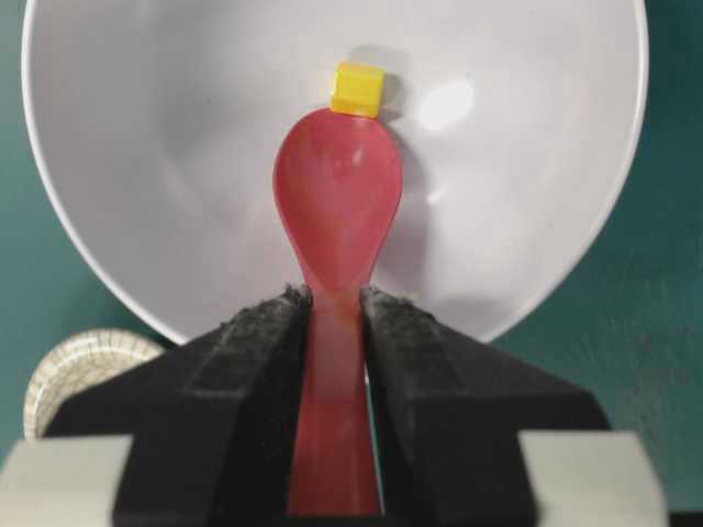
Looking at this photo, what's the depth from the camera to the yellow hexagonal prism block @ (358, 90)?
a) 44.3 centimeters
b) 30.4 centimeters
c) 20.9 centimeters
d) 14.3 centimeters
c) 20.9 centimeters
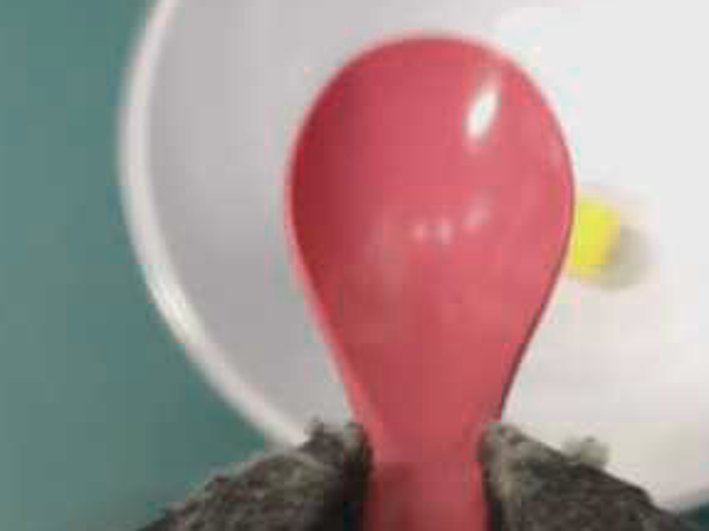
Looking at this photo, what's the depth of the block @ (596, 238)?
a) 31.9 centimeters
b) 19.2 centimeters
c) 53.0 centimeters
a) 31.9 centimeters
